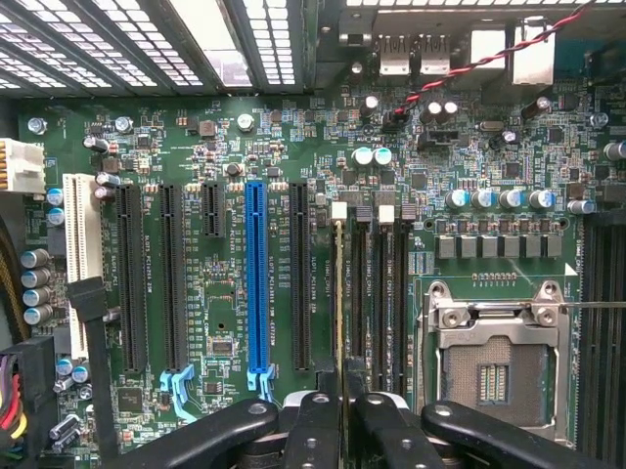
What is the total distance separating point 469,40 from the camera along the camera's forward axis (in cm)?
15.8

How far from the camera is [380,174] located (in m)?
0.187

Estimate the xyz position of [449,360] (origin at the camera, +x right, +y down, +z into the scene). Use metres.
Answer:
(0.068, 0.060, 0.189)

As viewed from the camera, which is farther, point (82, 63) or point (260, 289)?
point (260, 289)

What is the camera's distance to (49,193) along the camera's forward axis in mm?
179

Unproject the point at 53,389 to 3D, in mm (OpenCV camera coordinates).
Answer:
(-127, 74, 187)

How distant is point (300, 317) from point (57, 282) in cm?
12.2

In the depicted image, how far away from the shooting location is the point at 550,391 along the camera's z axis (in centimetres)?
19.1

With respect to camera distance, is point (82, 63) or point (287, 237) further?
point (287, 237)

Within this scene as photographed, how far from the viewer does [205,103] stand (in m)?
0.185

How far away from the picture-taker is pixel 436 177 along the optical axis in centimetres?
18.7

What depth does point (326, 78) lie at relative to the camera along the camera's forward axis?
184 mm

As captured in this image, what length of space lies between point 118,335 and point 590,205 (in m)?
0.239

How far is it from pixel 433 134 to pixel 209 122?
0.346 feet

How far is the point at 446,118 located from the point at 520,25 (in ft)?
0.146

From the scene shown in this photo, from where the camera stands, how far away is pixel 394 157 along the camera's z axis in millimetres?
186

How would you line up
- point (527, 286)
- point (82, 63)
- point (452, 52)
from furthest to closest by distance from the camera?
1. point (527, 286)
2. point (452, 52)
3. point (82, 63)

